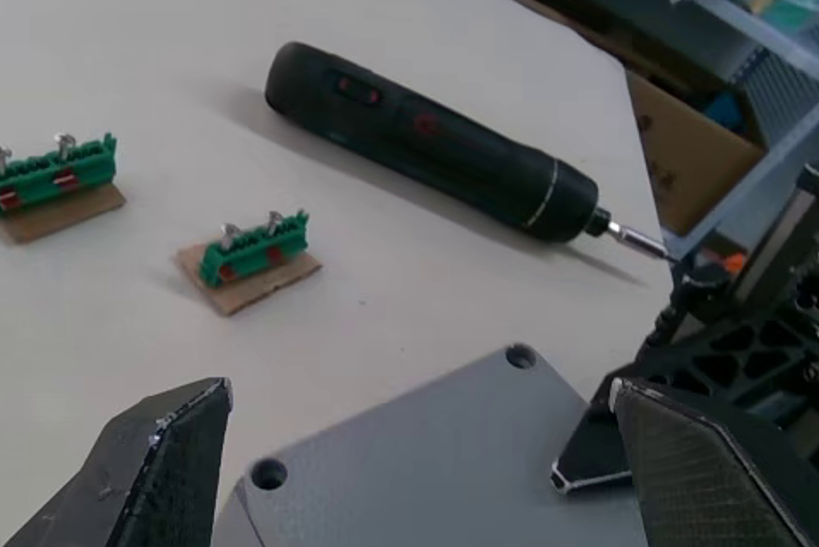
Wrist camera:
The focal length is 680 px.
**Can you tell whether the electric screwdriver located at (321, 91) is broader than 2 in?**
No

